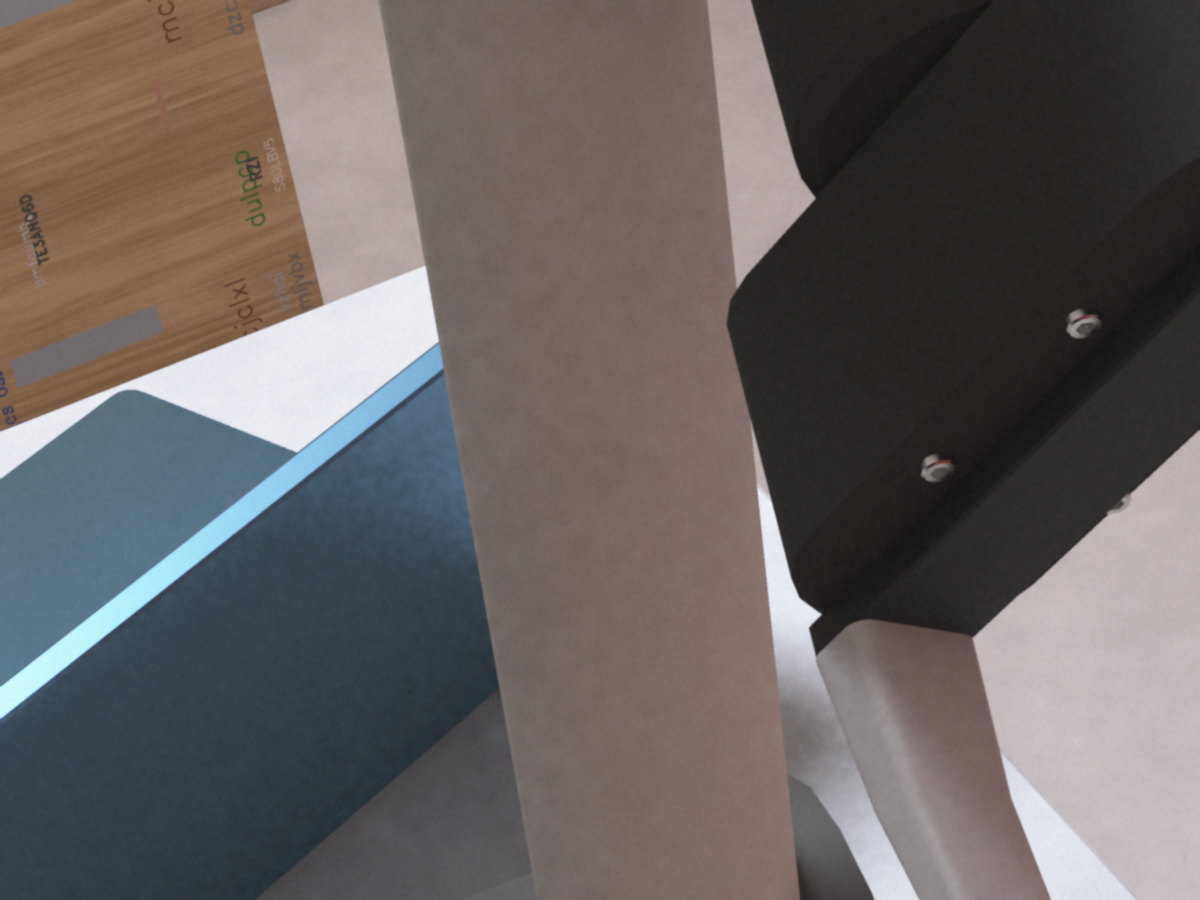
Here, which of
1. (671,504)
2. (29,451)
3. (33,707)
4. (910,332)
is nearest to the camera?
(910,332)

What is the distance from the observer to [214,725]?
102.4 centimetres

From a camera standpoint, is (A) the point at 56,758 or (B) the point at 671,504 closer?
(B) the point at 671,504

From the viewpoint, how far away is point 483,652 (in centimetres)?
115.7

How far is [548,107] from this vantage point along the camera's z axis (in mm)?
663

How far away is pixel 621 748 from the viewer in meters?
0.78

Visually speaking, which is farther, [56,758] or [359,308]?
[359,308]

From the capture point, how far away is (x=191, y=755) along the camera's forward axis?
1024mm

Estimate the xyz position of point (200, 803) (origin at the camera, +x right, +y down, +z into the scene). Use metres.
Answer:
(-0.103, 0.091, 1.050)

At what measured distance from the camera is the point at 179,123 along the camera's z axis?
1706mm

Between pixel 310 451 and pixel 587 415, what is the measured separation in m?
0.28

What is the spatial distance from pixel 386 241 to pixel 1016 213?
2.28 meters

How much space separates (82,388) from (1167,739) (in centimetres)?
76.2

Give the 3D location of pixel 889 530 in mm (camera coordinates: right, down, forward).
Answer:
(40, 11, 564)

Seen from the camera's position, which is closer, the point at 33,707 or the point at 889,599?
the point at 889,599

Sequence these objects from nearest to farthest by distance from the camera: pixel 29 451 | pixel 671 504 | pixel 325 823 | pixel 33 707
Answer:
pixel 671 504, pixel 33 707, pixel 325 823, pixel 29 451

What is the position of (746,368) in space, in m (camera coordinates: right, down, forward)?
(0.021, -0.012, 0.589)

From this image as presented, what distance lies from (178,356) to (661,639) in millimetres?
1027

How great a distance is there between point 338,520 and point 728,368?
0.966 feet

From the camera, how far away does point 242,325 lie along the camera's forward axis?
176.8cm

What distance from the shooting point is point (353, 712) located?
1.10m

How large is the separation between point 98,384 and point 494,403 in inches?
41.39

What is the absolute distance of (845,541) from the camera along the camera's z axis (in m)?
0.56
